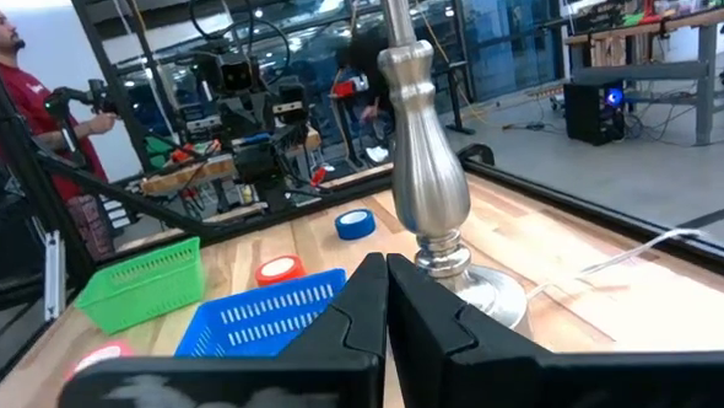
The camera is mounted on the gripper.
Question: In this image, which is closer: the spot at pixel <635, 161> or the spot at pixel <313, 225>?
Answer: spot at pixel <313, 225>

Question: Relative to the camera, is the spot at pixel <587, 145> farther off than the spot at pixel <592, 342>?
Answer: Yes

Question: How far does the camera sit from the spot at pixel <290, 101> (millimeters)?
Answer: 619

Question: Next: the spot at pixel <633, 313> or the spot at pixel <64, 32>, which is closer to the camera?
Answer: spot at pixel <633, 313>

